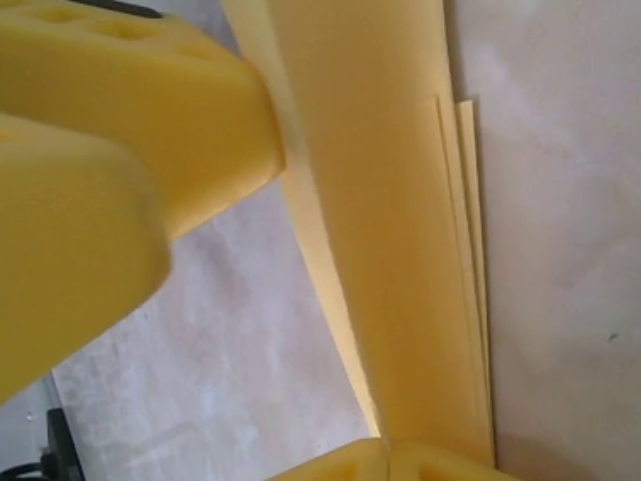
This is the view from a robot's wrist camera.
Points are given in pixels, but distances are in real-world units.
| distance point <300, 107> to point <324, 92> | 0.4cm |
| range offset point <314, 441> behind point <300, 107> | 4.3cm |
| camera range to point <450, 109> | 8.5cm |
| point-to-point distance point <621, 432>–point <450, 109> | 4.4cm |
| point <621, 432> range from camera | 6.9cm |
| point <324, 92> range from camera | 9.0cm |
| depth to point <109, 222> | 6.8cm |
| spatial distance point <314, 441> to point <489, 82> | 8.3cm |
